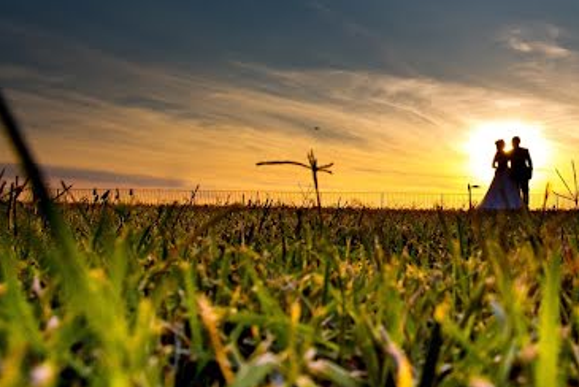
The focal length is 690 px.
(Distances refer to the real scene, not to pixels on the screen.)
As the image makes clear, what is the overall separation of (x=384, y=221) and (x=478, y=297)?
4.21m

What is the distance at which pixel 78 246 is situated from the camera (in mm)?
2885

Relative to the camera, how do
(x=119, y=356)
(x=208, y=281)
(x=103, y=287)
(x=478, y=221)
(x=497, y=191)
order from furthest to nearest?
(x=497, y=191) > (x=478, y=221) > (x=208, y=281) > (x=103, y=287) > (x=119, y=356)

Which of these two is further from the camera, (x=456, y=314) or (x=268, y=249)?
(x=268, y=249)

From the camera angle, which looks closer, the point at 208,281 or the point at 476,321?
the point at 476,321

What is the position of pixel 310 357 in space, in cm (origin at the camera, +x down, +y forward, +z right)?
(34, 153, 6)

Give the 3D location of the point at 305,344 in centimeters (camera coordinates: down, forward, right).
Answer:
(33, 158, 5)

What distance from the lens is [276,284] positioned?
85.6 inches

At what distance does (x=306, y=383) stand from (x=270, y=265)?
4.41ft

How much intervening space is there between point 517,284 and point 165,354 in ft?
2.51

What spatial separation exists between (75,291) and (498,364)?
2.51 feet

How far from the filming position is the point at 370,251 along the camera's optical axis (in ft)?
10.5

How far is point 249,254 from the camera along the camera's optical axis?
2517 mm

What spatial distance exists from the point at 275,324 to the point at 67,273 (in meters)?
0.58

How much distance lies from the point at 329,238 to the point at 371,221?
239cm

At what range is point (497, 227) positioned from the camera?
2.75 meters

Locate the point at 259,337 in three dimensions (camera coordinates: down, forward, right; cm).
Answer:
(34, 176, -6)

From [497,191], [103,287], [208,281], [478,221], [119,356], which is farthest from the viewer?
[497,191]

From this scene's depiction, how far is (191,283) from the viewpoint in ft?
5.72

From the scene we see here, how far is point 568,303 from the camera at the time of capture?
180 cm

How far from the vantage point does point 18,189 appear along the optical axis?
4311 millimetres

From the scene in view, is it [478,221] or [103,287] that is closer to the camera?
[103,287]

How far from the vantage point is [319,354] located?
5.39 ft
